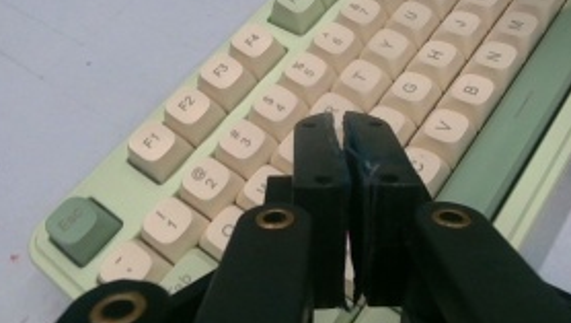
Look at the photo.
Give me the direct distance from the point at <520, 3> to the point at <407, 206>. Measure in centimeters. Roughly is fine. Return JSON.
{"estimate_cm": 14}
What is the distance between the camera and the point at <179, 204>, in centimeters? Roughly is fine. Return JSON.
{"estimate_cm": 15}
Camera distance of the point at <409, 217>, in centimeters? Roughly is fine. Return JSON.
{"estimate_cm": 7}
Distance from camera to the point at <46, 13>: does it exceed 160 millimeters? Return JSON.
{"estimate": true}
